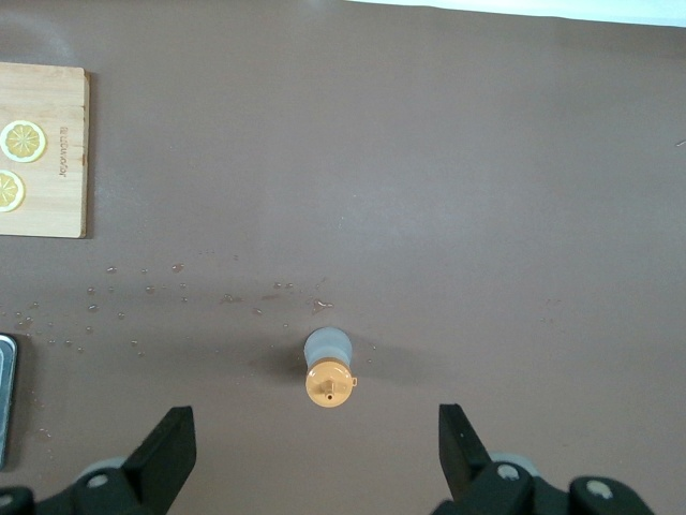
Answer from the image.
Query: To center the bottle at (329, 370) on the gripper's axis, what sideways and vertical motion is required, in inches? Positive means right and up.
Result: [-0.2, -3.9]
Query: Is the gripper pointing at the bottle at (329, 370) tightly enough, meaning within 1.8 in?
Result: no
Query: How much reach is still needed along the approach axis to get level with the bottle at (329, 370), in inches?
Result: 11.5
